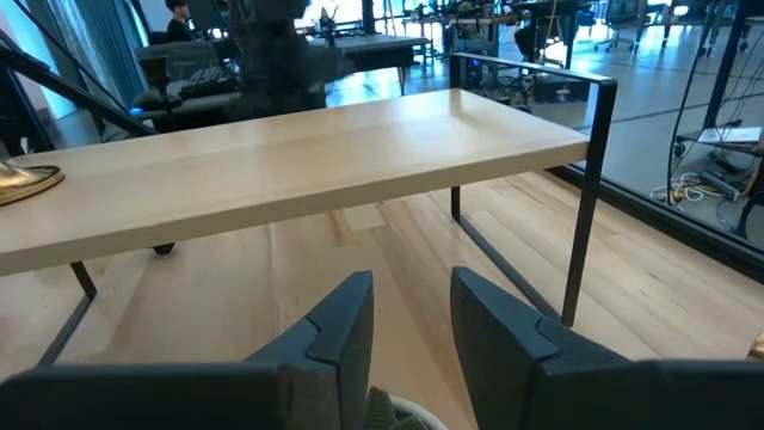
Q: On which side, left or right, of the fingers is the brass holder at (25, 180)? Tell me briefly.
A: Left, that's it.
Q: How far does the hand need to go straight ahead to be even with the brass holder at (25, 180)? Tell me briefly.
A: 131 mm or so.
